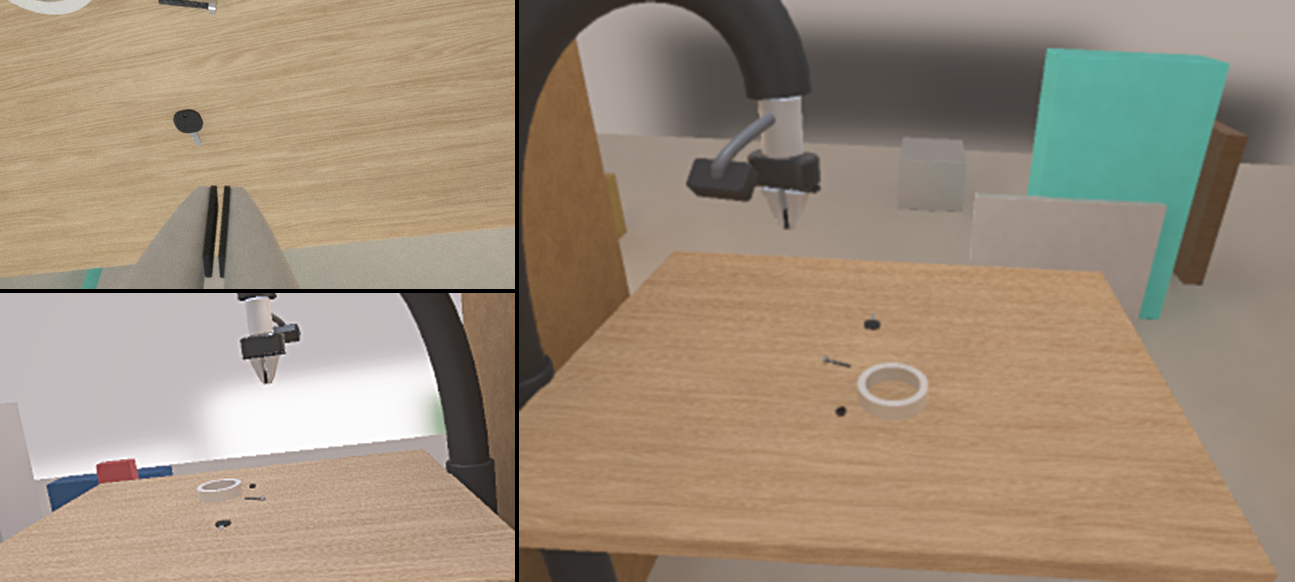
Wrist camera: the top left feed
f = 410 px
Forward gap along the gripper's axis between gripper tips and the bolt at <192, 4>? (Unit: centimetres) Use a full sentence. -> The fingertips would draw even with the bolt at <192, 4> after a forward move of 22 cm.
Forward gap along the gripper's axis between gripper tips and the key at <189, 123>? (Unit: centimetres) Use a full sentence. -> The fingertips would draw even with the key at <189, 123> after a forward move of 22 cm.
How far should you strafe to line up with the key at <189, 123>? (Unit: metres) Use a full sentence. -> The TCP must translate sideways to align with the key at <189, 123>, by 0.06 m to the left.
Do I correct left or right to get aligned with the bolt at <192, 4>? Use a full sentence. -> The lateral correction needed for the bolt at <192, 4> is to the left.
